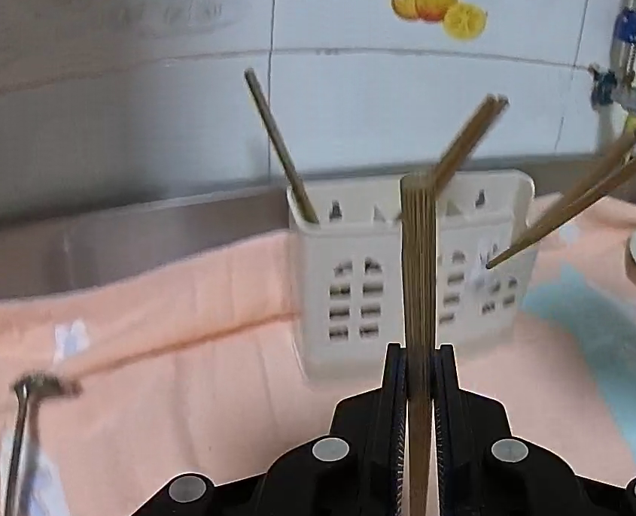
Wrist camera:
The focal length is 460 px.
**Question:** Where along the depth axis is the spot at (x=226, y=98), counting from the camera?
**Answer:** 35.5 cm

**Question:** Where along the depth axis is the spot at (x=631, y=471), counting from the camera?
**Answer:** 25.8 cm

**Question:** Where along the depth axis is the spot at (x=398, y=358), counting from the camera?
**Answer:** 11.3 cm

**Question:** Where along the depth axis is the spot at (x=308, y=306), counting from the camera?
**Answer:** 31.2 cm

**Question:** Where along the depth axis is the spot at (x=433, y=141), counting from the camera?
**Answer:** 43.1 cm

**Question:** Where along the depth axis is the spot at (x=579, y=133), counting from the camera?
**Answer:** 47.6 cm

